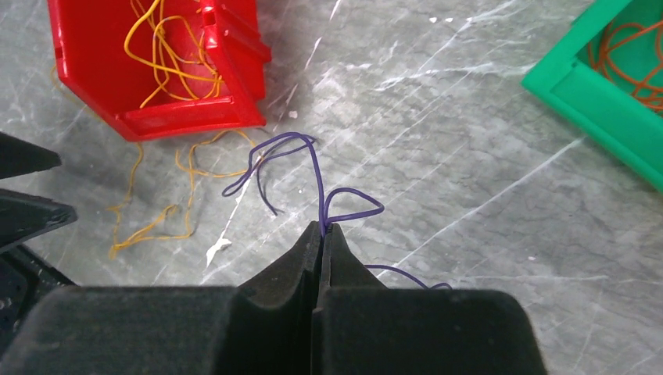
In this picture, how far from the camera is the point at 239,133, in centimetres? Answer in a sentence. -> The camera is 27.9 centimeters from the point at 239,133.
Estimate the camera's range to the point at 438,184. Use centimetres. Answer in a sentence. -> I'd estimate 24.4 centimeters.
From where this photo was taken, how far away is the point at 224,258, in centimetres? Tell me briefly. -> Maybe 29.2 centimeters.
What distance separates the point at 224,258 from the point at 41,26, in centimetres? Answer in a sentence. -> It comes to 28.3 centimeters.
